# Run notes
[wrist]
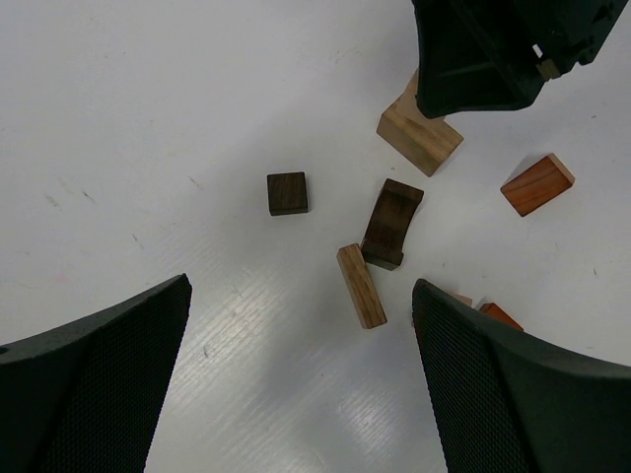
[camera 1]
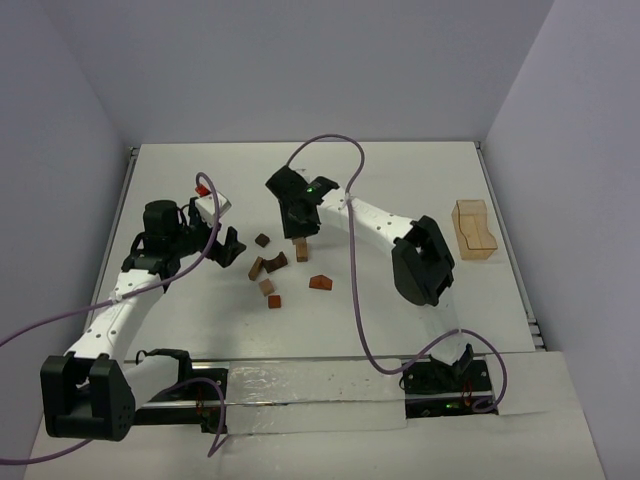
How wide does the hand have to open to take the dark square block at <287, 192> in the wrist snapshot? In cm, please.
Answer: 3.0 centimetres
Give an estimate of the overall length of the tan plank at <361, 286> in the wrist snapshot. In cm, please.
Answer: 5.8 centimetres
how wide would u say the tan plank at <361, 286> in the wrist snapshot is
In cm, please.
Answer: 1.8 centimetres
